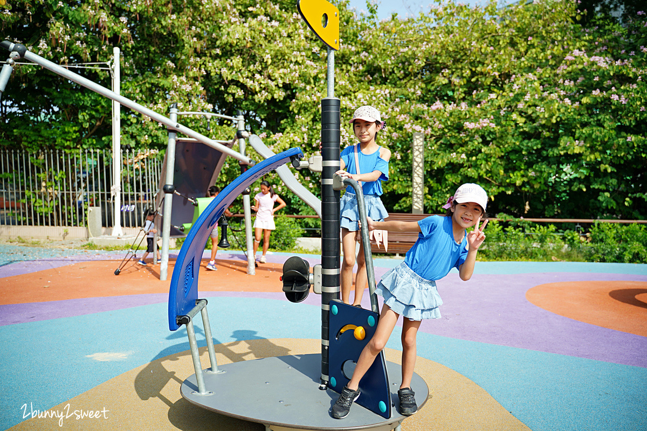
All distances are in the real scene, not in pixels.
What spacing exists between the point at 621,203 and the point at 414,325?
38.5 ft

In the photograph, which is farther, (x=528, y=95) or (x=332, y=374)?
(x=528, y=95)

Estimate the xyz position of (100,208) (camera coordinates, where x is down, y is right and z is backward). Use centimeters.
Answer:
(-17, -557, -1165)

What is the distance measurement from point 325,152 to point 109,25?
12493 millimetres

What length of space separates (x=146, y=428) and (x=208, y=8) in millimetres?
12954

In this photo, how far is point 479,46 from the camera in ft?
43.0

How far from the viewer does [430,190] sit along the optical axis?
42.7 feet

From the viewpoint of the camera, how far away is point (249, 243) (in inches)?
301

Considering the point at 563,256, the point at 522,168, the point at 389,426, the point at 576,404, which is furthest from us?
the point at 522,168

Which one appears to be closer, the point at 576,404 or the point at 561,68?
the point at 576,404

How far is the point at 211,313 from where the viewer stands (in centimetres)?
528

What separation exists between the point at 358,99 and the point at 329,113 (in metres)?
10.6

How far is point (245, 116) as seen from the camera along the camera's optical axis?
15438 mm

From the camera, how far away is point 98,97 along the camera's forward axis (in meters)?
13.6

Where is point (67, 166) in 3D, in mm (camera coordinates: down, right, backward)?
(-1425, -7472, -13625)

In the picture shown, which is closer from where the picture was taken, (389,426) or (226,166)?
(389,426)

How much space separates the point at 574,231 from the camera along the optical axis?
11266 mm

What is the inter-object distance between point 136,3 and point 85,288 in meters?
9.49

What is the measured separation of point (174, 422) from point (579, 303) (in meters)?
5.26

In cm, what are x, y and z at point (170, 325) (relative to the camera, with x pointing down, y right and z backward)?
(62, -86, -263)

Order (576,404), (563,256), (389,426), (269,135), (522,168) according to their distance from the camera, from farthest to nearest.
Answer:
(269,135) → (522,168) → (563,256) → (576,404) → (389,426)

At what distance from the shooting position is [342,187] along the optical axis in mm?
2834

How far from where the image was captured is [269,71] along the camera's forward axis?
1345 centimetres
